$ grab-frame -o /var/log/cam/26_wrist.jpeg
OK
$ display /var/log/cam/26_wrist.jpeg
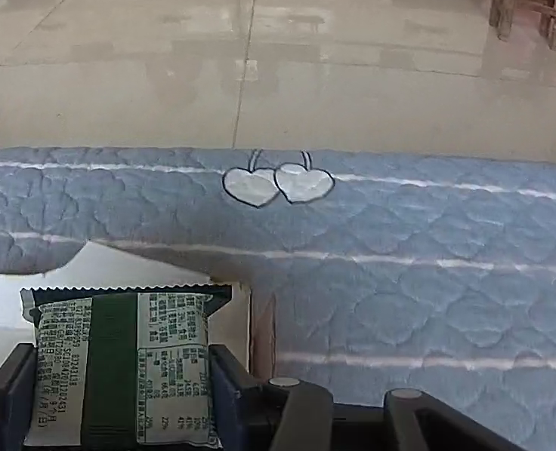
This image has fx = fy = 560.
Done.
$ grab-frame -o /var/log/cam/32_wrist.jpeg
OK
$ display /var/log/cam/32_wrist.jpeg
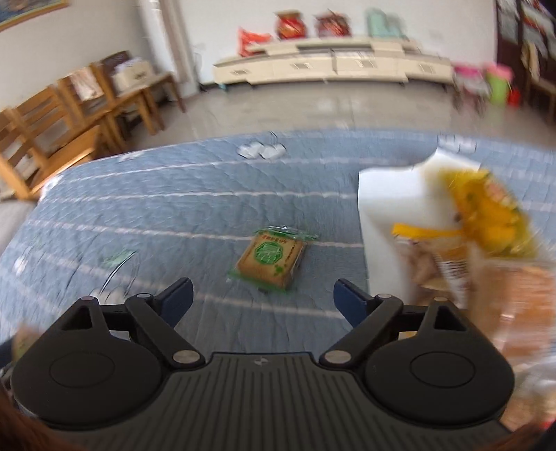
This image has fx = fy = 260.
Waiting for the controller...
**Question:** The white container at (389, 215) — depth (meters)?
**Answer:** 0.21 m

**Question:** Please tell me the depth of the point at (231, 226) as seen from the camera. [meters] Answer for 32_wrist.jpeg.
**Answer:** 0.24 m

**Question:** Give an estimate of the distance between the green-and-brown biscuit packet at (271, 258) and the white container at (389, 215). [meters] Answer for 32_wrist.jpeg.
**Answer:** 0.11 m

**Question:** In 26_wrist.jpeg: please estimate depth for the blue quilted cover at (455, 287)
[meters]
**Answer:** 0.27 m

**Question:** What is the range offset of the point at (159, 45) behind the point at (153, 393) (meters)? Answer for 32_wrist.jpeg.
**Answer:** 1.91 m

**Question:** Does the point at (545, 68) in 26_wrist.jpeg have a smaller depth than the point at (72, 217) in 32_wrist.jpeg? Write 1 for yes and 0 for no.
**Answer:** 0

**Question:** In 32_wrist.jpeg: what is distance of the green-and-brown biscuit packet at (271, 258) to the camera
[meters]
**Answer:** 0.20 m

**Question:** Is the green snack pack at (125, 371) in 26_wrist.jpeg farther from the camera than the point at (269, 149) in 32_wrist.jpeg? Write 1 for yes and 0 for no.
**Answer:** 0

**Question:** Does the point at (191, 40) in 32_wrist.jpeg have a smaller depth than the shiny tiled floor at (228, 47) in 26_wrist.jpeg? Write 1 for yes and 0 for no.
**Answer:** 0

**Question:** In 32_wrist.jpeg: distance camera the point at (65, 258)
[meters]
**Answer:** 0.26 m

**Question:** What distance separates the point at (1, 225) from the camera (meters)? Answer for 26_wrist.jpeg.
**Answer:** 0.29 m

